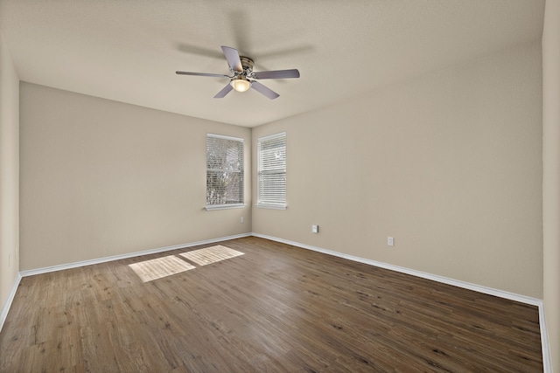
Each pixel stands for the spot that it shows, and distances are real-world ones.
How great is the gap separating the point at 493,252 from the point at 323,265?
1.95 m

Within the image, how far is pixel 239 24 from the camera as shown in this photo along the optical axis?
2139mm

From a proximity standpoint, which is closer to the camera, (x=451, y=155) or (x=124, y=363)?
(x=124, y=363)

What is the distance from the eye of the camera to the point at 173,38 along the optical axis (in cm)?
232

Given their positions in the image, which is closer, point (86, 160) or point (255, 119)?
point (86, 160)

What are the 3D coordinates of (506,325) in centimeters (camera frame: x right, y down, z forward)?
(185, 114, 205)

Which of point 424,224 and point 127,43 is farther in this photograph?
point 424,224

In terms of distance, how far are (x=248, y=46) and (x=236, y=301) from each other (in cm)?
254

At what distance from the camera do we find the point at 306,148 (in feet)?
15.1

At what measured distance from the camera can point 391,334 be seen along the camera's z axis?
195cm

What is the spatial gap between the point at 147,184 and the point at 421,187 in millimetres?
4202

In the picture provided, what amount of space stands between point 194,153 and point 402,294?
4098mm

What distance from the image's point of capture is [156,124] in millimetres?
4383

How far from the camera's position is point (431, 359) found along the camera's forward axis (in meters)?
1.67

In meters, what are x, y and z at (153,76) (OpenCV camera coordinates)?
(-1.55, -1.35, 3.07)

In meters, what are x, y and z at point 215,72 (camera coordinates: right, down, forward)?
(-0.76, -1.36, 2.98)

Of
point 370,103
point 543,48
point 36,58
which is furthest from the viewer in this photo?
point 370,103

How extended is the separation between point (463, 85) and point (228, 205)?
172 inches

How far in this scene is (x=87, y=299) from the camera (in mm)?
2607

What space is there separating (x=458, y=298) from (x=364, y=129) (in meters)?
2.37

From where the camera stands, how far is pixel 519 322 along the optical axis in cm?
209

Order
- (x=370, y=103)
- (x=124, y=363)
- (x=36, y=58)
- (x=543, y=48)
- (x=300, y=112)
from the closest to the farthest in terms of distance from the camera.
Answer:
1. (x=124, y=363)
2. (x=543, y=48)
3. (x=36, y=58)
4. (x=370, y=103)
5. (x=300, y=112)

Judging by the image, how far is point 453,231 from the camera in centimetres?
288
